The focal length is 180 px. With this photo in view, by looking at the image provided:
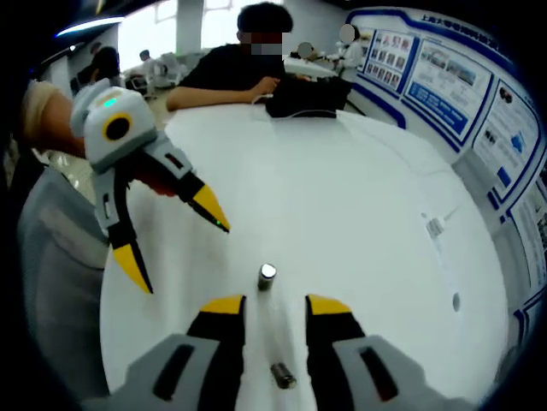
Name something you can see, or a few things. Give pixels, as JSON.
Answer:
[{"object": "person", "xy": [257, 51]}]

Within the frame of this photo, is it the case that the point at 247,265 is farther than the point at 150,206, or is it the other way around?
the point at 150,206

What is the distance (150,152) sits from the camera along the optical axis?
13.4cm

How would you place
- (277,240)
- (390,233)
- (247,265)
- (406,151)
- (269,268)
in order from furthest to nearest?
(406,151) > (390,233) > (277,240) > (247,265) > (269,268)

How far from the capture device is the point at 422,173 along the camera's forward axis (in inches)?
16.29

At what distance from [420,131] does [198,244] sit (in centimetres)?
258.0

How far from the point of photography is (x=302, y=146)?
0.371 metres

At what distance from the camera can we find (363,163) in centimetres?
36.8

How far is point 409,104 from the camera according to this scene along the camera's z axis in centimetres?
160.2

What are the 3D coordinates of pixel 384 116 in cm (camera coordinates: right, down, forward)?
(168.3, -148.2, 215.8)

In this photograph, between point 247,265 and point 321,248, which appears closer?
point 247,265

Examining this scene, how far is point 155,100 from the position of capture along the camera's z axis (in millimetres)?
2353

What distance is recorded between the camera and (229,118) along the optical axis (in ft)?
1.387

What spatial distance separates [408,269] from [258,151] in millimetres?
345

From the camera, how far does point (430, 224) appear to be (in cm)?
26.6

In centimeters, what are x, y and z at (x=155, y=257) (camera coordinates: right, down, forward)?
(-15.8, 5.9, 19.1)

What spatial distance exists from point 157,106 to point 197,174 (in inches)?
122.71

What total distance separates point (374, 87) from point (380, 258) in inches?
128.65
